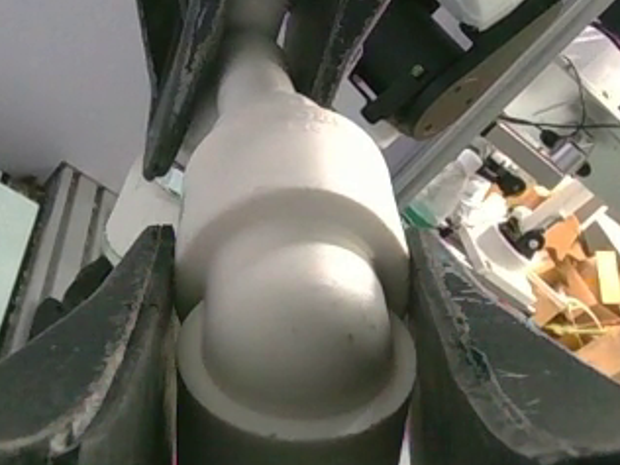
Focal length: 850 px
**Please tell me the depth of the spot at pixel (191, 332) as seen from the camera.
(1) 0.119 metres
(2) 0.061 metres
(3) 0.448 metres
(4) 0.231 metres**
1

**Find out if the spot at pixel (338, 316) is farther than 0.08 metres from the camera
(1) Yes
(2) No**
1

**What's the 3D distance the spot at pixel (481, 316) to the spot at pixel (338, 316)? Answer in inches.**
0.8 inches

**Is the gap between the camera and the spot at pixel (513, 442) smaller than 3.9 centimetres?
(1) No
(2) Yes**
1

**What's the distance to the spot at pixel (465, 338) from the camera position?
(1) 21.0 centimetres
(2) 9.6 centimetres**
2

